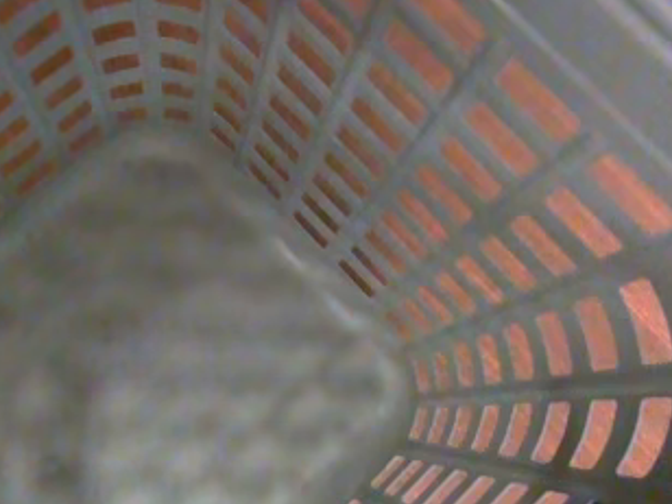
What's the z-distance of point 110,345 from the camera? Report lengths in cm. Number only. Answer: 36.3
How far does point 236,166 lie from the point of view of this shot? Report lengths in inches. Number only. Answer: 15.1
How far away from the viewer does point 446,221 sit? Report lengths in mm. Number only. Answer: 274
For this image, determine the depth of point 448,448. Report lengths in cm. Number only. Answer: 31.3
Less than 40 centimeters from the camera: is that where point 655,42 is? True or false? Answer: true
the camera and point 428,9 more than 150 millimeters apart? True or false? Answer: true
